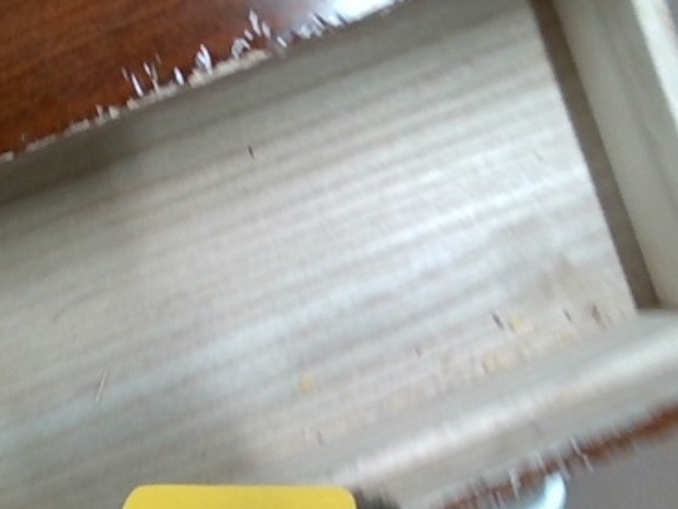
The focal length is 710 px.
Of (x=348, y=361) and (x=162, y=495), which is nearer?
(x=162, y=495)

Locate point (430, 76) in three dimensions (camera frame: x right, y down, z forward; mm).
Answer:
(35, -69, 287)

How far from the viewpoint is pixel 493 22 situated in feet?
0.947

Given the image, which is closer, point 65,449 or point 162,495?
point 162,495

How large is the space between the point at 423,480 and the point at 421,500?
0.013m

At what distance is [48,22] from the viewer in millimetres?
191

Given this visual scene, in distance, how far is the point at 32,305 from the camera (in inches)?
10.81

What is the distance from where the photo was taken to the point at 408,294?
0.288 meters

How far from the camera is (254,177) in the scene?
282mm

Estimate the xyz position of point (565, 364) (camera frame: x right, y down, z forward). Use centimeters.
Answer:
(8.5, 4.2, 27.2)

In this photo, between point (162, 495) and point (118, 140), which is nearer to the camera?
point (162, 495)

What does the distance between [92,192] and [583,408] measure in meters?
0.198

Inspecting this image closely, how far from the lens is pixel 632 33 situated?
24.8cm

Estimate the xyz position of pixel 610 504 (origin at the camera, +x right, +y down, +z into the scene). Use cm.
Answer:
(15.7, 14.5, 41.3)

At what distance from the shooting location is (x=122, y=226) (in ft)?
0.911

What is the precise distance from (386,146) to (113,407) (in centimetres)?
15.1

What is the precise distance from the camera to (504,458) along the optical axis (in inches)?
9.05

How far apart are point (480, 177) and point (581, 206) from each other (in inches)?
1.69

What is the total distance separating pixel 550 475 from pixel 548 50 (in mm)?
165

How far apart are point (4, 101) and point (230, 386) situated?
0.462ft

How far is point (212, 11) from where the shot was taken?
194 mm
